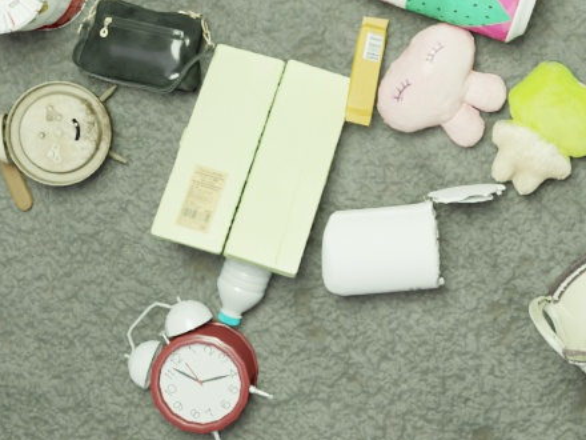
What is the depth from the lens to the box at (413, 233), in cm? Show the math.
Edge pixels: (324, 229), (504, 191)
Actual size across the view: about 16.2 cm
Size in pixels = sqrt((504 - 324)^2 + (229 - 191)^2) = 184 px
Focal length: about 1220 px
Distance from the camera = focal length * actual size / size in pixels = 1220 * 16.2 / 184 = 107.4 cm
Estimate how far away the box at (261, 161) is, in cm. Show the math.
Edge pixels: (288, 61), (224, 256)
Actual size across the view: about 18.1 cm
Size in pixels = sqrt((288 - 224)^2 + (256 - 61)^2) = 205 px
Distance from the camera = focal length * actual size / size in pixels = 1220 * 18.1 / 205 = 107.7 cm
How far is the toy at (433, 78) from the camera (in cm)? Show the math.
Edge pixels: (464, 29), (396, 131)
Actual size across the view: about 10.8 cm
Size in pixels = sqrt((464 - 396)^2 + (131 - 29)^2) = 123 px
Distance from the camera = focal length * actual size / size in pixels = 1220 * 10.8 / 123 = 107.1 cm
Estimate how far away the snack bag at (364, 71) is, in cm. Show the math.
Edge pixels: (375, 17), (356, 125)
Actual size across the view: about 9.7 cm
Size in pixels = sqrt((375 - 356)^2 + (125 - 17)^2) = 110 px
Distance from the camera = focal length * actual size / size in pixels = 1220 * 9.7 / 110 = 107.6 cm
